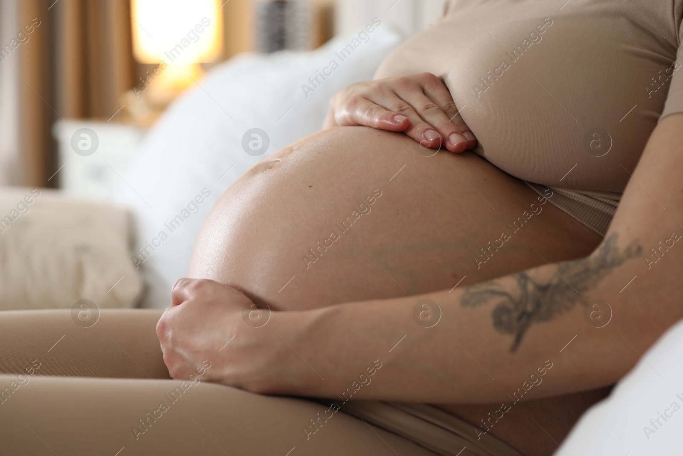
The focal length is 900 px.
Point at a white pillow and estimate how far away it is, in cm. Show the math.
Pixel: (218, 141)
Edge pixels: (135, 244), (384, 25)
Apparent size = √((384 − 135)² + (244 − 25)²) = 332 px
Physical size ≈ 48.0 cm
Depth = focal length × physical size ÷ apparent size = 900 × 48.0 ÷ 332 = 130.1 cm
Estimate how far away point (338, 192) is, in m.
0.821
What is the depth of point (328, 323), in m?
0.713
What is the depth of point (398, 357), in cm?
70.5
